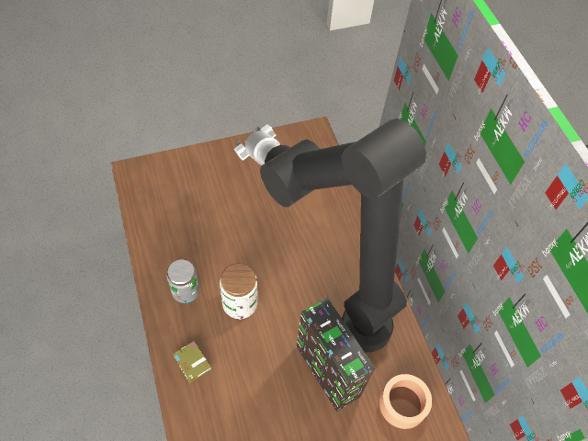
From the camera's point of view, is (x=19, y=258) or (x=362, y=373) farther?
(x=19, y=258)

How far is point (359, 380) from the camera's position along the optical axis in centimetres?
114.1

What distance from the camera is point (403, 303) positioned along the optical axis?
1242mm

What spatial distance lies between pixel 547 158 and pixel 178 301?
824 mm

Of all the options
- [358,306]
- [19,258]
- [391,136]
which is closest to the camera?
[391,136]

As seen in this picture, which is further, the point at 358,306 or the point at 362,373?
the point at 358,306

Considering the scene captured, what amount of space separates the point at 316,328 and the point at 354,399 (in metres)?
0.22

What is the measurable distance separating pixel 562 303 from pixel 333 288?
49.7cm

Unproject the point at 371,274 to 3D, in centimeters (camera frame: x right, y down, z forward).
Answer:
(14.3, 9.9, 112.3)

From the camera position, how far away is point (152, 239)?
1.47 meters

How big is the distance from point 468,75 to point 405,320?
1.813 feet

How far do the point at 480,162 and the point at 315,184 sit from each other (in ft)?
1.53

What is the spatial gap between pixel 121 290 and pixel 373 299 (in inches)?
54.39

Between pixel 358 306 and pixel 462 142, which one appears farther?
pixel 462 142

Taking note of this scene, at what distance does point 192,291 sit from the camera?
4.423 feet

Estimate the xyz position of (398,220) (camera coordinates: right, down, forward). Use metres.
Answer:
(0.175, -0.001, 1.024)

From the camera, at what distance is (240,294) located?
126.2 cm

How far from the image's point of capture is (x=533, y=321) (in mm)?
1262

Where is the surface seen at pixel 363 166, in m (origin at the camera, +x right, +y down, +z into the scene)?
(0.102, -0.079, 0.902)

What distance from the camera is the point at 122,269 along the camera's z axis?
7.711 feet

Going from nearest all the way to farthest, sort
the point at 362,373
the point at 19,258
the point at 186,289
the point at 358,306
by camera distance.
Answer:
the point at 362,373 → the point at 358,306 → the point at 186,289 → the point at 19,258

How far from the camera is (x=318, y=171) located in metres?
1.01

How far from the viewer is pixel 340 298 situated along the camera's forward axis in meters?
1.41
